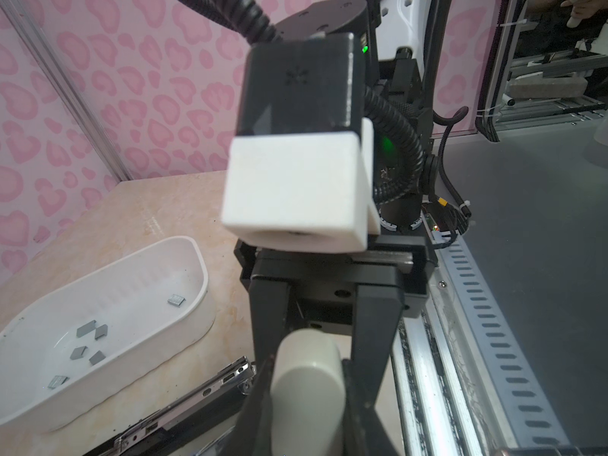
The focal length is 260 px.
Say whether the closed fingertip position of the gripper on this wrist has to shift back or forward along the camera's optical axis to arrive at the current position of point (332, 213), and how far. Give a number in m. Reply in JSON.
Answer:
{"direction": "back", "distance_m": 0.038}

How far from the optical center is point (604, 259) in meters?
0.320

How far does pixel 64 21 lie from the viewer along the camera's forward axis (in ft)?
1.917

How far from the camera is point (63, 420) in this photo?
11.03 inches

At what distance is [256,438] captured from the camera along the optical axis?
0.062m

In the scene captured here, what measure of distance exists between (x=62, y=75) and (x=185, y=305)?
0.677 m

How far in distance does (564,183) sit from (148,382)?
69.3 cm

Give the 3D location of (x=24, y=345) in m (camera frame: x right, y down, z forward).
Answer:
(-0.355, 0.140, 0.327)

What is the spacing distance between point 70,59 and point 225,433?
84.8cm

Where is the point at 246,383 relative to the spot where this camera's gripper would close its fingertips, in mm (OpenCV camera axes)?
(-62, 105, 179)

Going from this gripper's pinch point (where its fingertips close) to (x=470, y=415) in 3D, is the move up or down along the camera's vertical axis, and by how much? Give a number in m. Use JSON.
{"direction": "down", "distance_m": 0.112}

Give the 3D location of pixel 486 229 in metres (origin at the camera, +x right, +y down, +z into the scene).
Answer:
(0.284, 0.002, 0.393)

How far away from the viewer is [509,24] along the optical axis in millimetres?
497

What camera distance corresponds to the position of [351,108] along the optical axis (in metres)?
0.057

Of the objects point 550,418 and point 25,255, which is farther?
point 25,255

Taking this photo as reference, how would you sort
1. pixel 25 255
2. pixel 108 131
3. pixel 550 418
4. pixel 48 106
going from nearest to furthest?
1. pixel 550 418
2. pixel 25 255
3. pixel 48 106
4. pixel 108 131

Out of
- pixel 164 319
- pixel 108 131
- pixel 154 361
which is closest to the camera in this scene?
pixel 154 361

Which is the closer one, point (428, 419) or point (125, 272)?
point (428, 419)

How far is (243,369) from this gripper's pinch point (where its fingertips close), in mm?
206

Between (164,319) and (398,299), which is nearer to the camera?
(398,299)

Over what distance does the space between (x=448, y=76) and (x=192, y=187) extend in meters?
0.673

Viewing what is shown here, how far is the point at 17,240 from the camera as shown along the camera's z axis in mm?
556

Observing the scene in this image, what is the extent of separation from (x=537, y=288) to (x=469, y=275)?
0.073 meters

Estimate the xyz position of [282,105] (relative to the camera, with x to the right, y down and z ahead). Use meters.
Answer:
(-0.005, -0.027, 0.060)

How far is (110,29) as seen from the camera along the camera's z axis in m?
0.588

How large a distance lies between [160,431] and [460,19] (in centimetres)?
79.6

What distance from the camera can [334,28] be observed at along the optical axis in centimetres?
12.0
